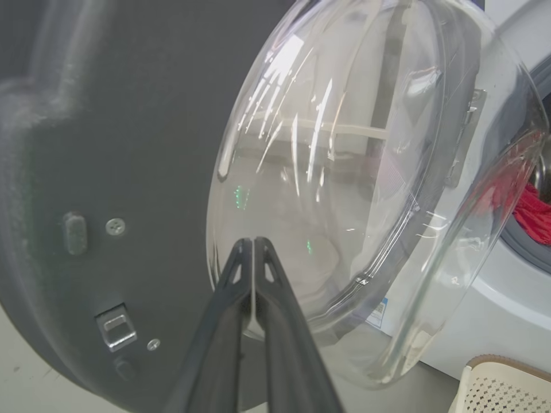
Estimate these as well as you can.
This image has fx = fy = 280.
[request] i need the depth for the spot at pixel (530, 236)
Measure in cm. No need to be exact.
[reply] 45 centimetres.
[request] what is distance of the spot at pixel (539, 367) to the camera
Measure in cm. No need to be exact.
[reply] 46 centimetres.
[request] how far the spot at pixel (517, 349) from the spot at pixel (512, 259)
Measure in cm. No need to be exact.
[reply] 16 centimetres.
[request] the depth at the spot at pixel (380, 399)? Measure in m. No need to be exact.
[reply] 0.51 metres.
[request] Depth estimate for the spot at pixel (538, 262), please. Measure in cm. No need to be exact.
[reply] 42 centimetres.
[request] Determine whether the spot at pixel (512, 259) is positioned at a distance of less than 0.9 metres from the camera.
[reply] Yes.
